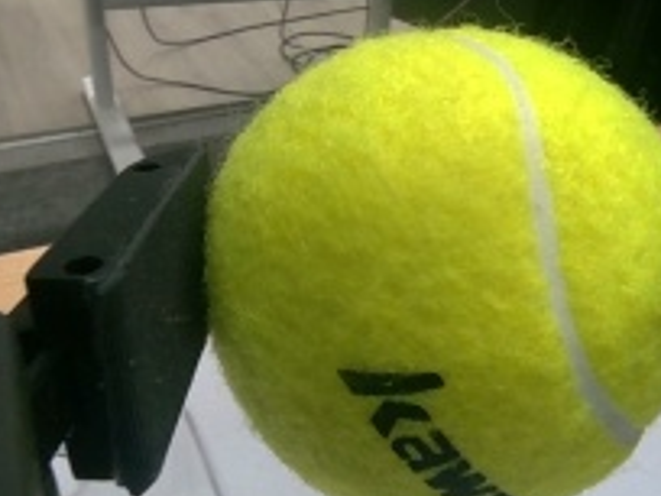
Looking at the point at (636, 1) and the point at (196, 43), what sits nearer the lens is the point at (636, 1).
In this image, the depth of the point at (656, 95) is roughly 1538mm.
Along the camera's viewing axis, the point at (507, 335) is 76mm out.
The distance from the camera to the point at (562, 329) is 76mm.
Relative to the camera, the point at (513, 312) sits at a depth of 76mm.
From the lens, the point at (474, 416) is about 79mm away.
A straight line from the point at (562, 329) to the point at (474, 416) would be 14mm long.
